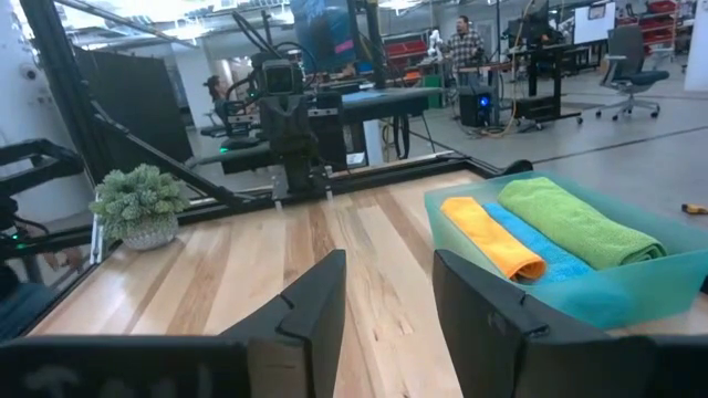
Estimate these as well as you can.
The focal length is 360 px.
1. Would you say point (594, 261) or point (466, 173) is farther from the camera?
point (466, 173)
2. What's the distance from my viewpoint to point (12, 126), in meters?
3.141
3. Give the 3D distance separating point (259, 231) and point (288, 312). Measure in meters.
0.567
4. Does point (259, 231) sit beyond the 1 m mark from the camera? Answer yes or no.
No.
5. is point (288, 312) nearer to camera compared to point (240, 210)
Answer yes or no.
Yes.
6. Estimate how far from the lens point (314, 18) is. Measure in meters.
1.163
